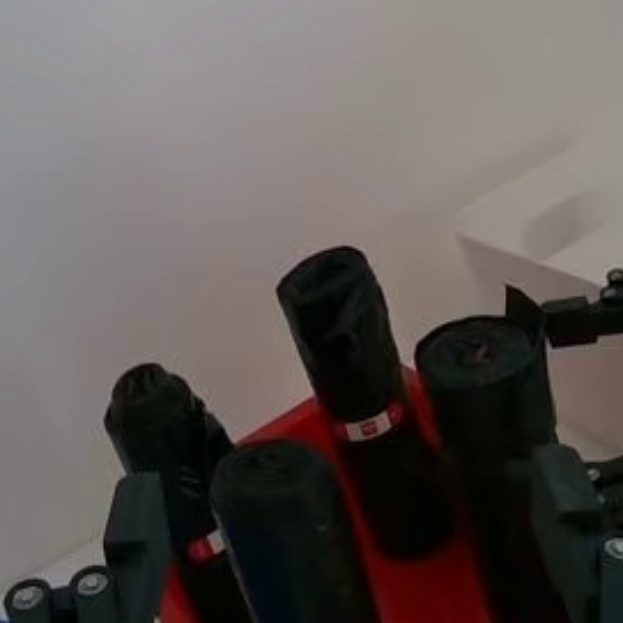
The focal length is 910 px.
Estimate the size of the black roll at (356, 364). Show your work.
Actual size ≈ 15.6 cm
Edges: (315, 257), (427, 551)
Size in the image = sqrt((427 - 315)^2 + (551 - 257)^2) = 315 px
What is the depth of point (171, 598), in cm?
37.3
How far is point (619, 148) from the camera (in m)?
0.597
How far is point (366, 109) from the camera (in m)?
0.581
